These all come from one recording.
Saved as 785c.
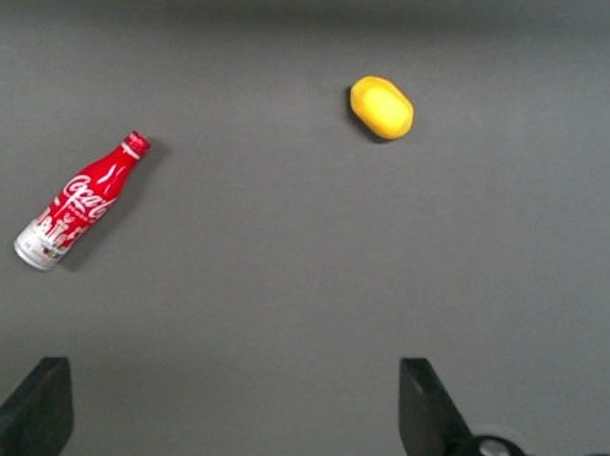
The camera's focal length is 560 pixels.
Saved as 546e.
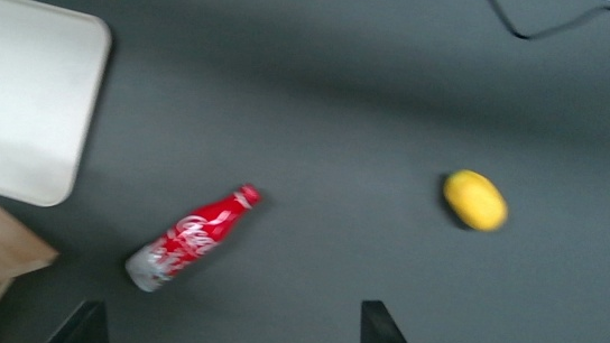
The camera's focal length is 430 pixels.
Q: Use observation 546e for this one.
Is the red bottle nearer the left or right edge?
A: left
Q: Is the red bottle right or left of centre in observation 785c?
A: left
